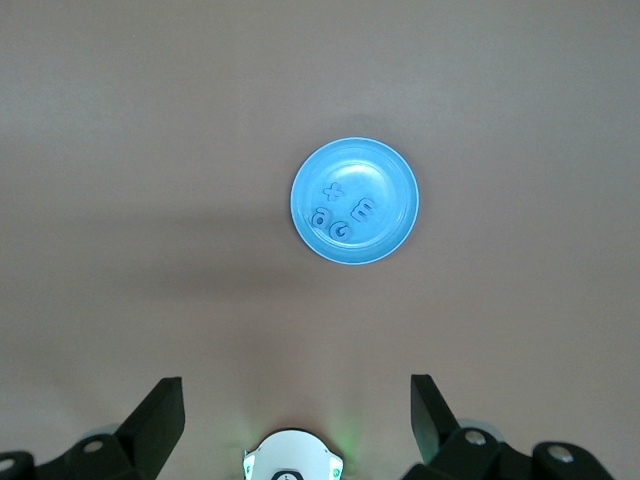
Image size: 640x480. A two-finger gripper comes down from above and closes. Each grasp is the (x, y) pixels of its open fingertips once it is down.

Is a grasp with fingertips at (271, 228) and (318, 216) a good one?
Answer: No

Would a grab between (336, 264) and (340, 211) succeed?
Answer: Yes

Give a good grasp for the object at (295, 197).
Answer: [[290, 225], [337, 207]]

